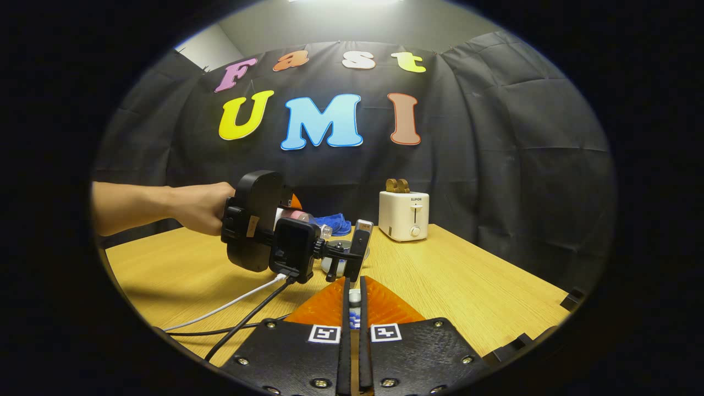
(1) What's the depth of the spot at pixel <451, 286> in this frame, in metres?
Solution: 0.245
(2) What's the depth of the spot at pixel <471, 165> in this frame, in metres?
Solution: 0.654
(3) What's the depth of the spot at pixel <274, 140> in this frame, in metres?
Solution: 0.686
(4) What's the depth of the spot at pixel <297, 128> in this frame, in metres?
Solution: 0.687
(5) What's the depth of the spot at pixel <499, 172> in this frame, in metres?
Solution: 0.536
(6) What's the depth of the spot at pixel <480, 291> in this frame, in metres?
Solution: 0.204
